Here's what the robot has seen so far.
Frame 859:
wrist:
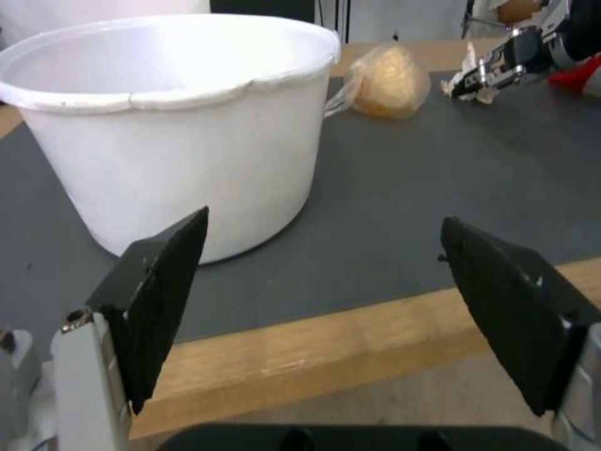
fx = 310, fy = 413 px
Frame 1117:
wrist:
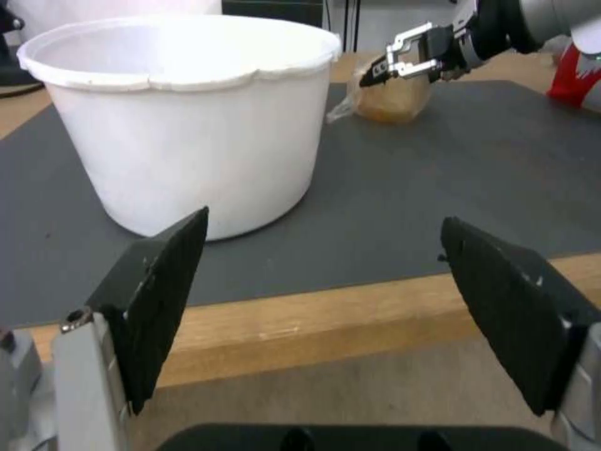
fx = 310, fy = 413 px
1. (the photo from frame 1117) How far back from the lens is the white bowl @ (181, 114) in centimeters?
around 15.7 cm
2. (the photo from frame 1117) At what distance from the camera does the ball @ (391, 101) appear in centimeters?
around 37.1 cm
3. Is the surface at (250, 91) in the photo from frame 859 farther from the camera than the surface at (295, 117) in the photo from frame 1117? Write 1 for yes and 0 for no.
0
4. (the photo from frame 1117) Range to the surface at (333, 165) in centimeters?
around 30.6 cm
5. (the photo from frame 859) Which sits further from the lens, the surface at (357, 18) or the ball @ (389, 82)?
the surface at (357, 18)
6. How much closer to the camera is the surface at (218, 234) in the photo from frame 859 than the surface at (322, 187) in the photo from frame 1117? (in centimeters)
9.1 cm
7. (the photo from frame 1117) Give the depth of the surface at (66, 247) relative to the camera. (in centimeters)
around 20.7 cm
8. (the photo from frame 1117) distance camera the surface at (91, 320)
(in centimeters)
around 7.4 cm
